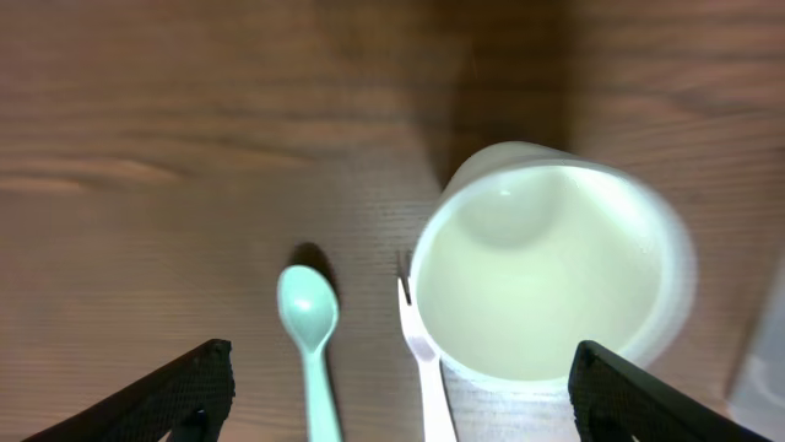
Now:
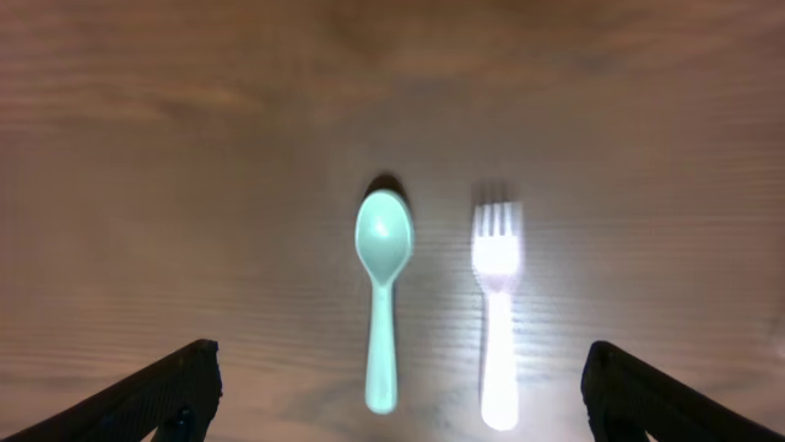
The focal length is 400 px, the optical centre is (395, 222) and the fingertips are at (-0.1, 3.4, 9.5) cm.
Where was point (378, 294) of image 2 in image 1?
[308, 359]
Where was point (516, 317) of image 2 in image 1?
[448, 377]
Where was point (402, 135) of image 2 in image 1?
[315, 204]
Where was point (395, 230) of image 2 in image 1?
[318, 299]
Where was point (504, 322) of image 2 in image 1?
[436, 384]
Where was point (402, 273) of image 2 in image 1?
[332, 338]
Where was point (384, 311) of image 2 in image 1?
[317, 374]
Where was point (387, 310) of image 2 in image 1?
[321, 373]
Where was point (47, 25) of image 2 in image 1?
out of view
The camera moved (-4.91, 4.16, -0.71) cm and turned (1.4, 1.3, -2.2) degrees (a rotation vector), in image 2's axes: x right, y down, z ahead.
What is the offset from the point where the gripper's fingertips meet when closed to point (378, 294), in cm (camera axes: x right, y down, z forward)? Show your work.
Match in image 1: (308, 359)
Lens distortion: small
Corrected for the turn = (308, 359) rotated by (-1.4, -1.3, 2.2) degrees = (292, 367)
Disparity in x = 292 - 378 = -86 px
Pixels from centre = 292 - 395 = -103 px
Depth = (focal length * move right - pixels from centre * move ahead) / disparity = (400 * (-4.91) - (-103) * (-0.71)) / (-86) = (-1964 - 73.13) / (-86) = -2037.13 / (-86) = 23.7 cm
Right of the camera = (x - centre x) * depth / focal length = (378 - 395) * 23.7 / 400 = -1.0 cm
Down from the camera = (y - centre y) * depth / focal length = (294 - 222) * 23.7 / 400 = 4.3 cm
From the fingertips = (right, down, depth) - fingertips = (-1.0, 4.3, 23.7) - (-0.1, 3.4, 9.5) = (-0.9, 0.9, 14.2) cm
Between the fingers? no
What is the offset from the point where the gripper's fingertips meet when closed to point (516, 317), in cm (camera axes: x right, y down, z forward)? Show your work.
Match in image 1: (448, 377)
Lens distortion: small
Corrected for the turn = (448, 377) rotated by (-1.4, -1.3, 2.2) degrees = (433, 390)
Disparity in x = 433 - 516 = -83 px
Pixels from centre = 433 - 395 = 38 px
Depth = (focal length * move right - pixels from centre * move ahead) / disparity = (400 * (-4.91) - 38 * (-0.71)) / (-83) = (-1964 - (-26.98)) / (-83) = -1937.02 / (-83) = 23.3 cm
Right of the camera = (x - centre x) * depth / focal length = (516 - 395) * 23.3 / 400 = 7.0 cm
Down from the camera = (y - centre y) * depth / focal length = (317 - 222) * 23.3 / 400 = 5.5 cm
From the fingertips = (right, down, depth) - fingertips = (7.0, 5.5, 23.3) - (-0.1, 3.4, 9.5) = (7.1, 2.1, 13.8) cm
Between the fingers? no
